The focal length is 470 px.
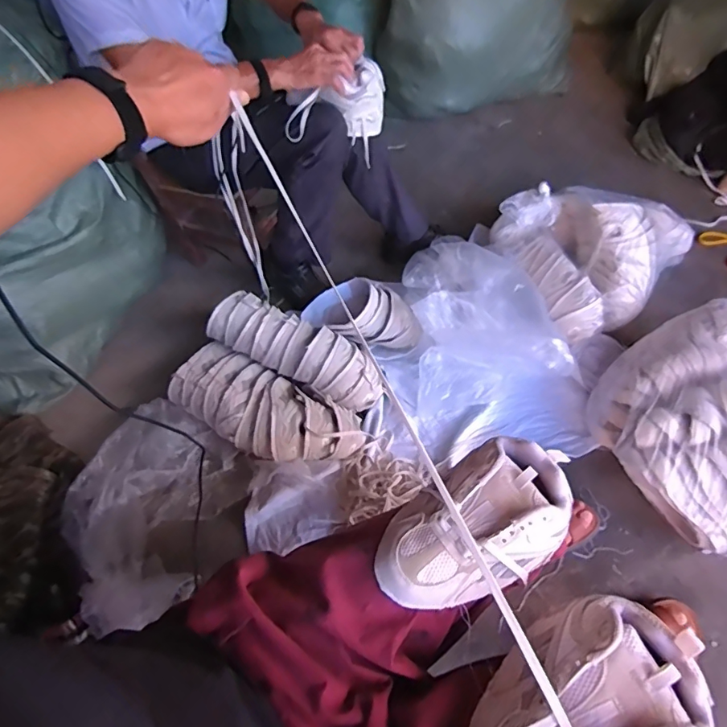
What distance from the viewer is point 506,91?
5.590ft

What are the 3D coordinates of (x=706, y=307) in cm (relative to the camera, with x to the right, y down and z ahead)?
(74.8, -12.2, 101.5)

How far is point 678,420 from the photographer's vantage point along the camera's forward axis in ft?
2.822

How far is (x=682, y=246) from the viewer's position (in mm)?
1210

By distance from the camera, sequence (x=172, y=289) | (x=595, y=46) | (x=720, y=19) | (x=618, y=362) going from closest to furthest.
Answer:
1. (x=618, y=362)
2. (x=172, y=289)
3. (x=720, y=19)
4. (x=595, y=46)

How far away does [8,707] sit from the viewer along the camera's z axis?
0.287 meters

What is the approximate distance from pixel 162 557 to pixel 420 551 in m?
0.707

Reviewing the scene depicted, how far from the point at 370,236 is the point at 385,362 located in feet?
1.345

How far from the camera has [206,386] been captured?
39.81 inches

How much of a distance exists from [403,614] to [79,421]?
996mm

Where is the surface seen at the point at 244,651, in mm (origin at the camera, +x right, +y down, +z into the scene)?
(-115, 276, 448)

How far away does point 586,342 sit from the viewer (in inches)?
45.24

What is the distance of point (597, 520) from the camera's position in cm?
90.7

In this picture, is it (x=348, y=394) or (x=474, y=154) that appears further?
(x=474, y=154)

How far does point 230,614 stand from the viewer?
46.3 centimetres

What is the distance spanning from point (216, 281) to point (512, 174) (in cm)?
102.8

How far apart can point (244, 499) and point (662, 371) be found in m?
0.887

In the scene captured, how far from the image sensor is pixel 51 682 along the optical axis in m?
0.300

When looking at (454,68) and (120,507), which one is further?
(454,68)

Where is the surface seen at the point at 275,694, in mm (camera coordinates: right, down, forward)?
(-81, 304, 428)

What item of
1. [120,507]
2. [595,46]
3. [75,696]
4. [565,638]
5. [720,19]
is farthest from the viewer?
[595,46]

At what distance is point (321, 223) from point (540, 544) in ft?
2.775

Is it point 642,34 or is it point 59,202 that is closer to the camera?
point 59,202
